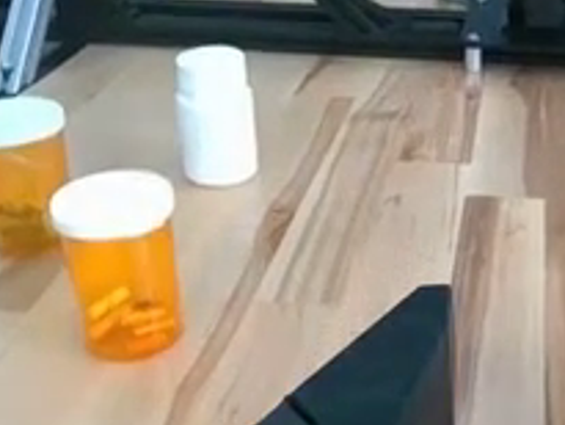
The Euclidean distance from the surface at (403, 288) to the surface at (144, 213) measures 12 cm.
Relative to the camera, the surface at (144, 213) sits at a depth of 37 cm.
Measured point to point, the surface at (84, 56) and the surface at (318, 172) are 28 cm apart.
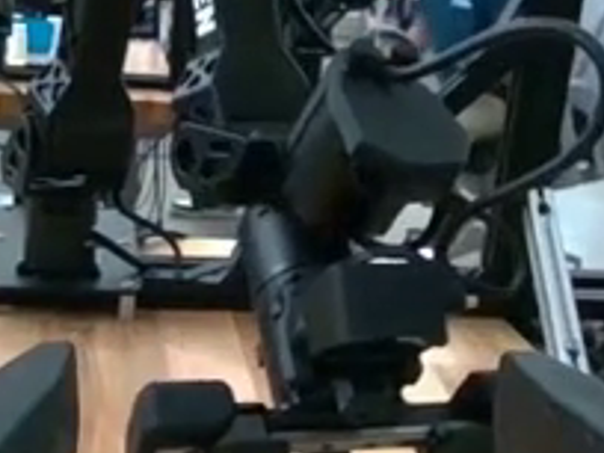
The Euclidean distance from the surface at (262, 241) to the surface at (484, 223) measures 44 cm.
Relative to the camera, the surface at (371, 306) sits at a depth of 38 cm.
Measured point to point, the surface at (371, 306) and the surface at (415, 102) are 10 cm apart.
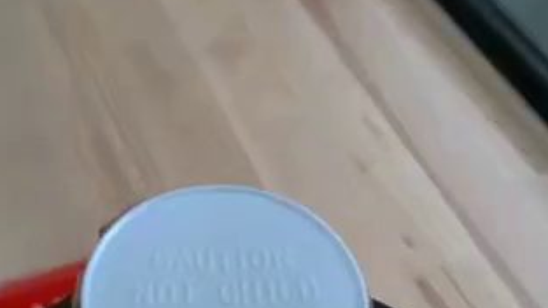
The Euclidean distance from the surface at (356, 165) to the surface at (226, 195) measures 21 cm.
Relative to the camera, the surface at (65, 305) sits at a depth of 9 cm.
Measured point to point, the surface at (498, 11) and the surface at (86, 172) are 28 cm apart.
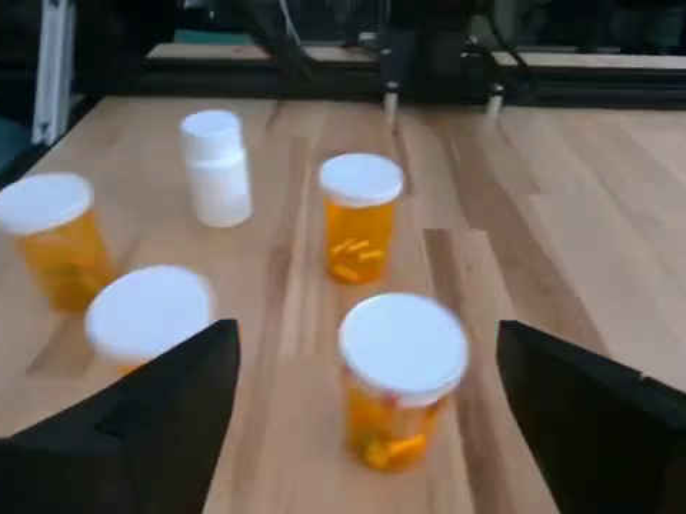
The Euclidean distance from the surface at (59, 259) to the surface at (499, 393) measures 23 cm.
Relative to the camera, the surface at (499, 393) sits at a depth of 23 cm.
Measured point to point, the surface at (448, 56) and the surface at (105, 309) are 41 cm apart.
